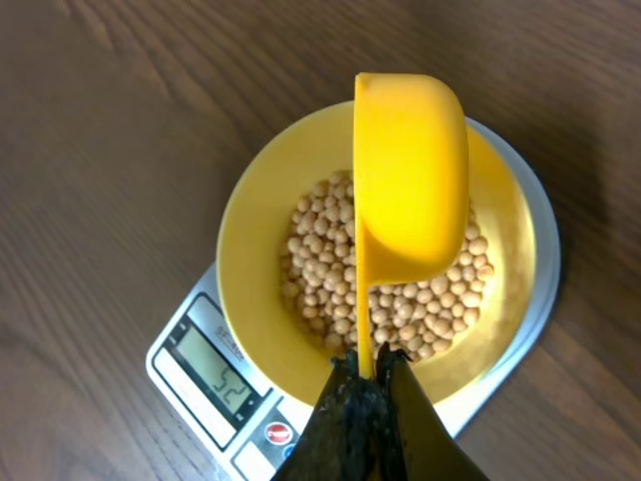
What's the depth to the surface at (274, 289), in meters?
0.194
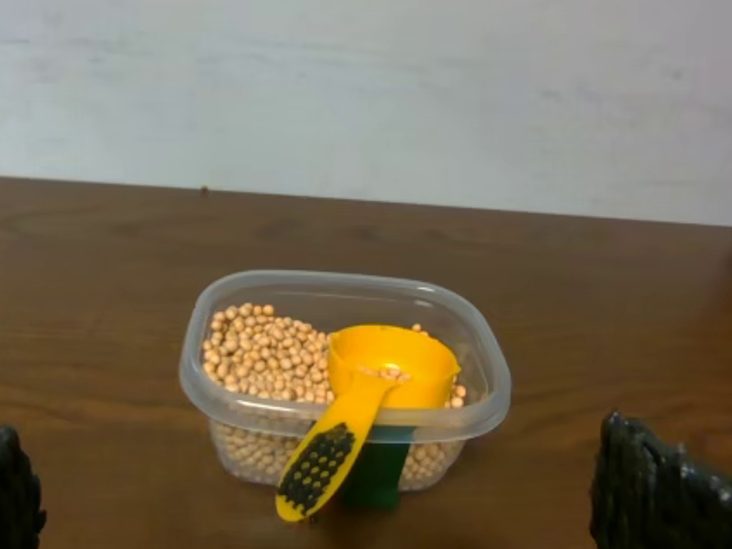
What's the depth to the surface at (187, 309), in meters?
0.403
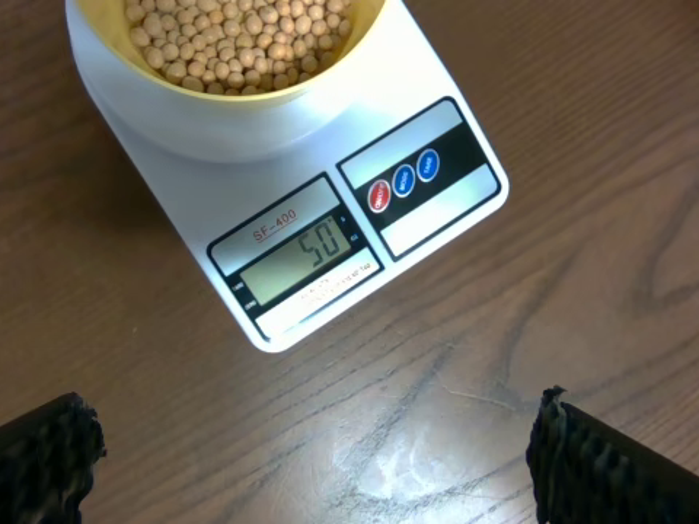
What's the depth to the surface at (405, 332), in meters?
0.248
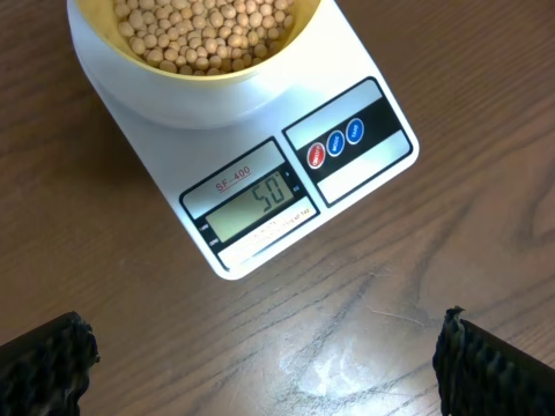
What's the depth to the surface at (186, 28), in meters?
0.188
